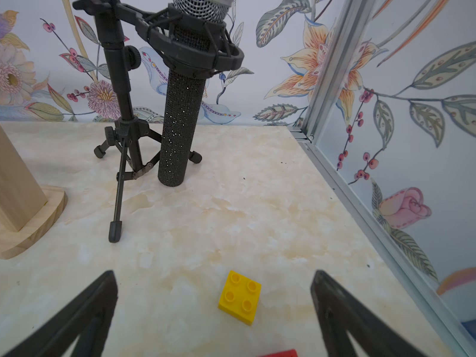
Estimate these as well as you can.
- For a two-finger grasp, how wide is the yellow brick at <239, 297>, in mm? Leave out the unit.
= 33
